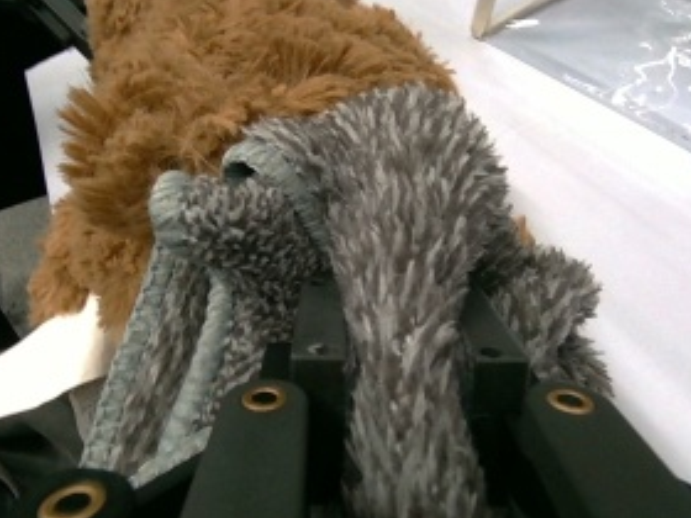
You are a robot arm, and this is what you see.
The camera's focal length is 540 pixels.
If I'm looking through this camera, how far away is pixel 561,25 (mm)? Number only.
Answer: 342
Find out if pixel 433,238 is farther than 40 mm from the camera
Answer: yes
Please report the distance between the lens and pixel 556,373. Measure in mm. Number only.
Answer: 98
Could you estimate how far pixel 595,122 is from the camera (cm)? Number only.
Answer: 27.6
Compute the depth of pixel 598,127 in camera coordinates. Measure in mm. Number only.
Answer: 272
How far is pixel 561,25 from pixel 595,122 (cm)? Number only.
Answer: 10.2
